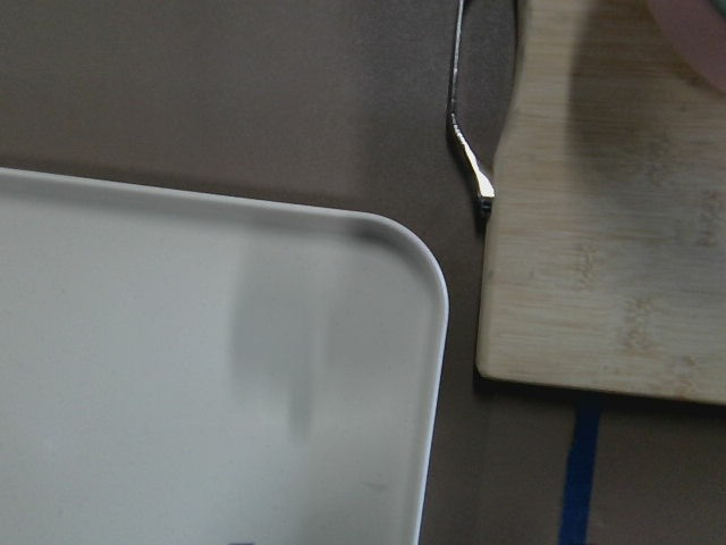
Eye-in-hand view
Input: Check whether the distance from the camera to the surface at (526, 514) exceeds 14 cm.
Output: Yes
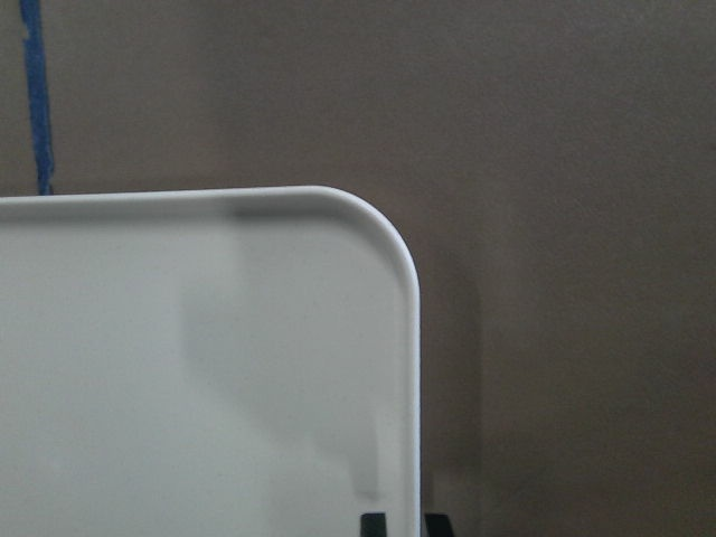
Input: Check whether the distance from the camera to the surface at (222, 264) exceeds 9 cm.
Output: Yes
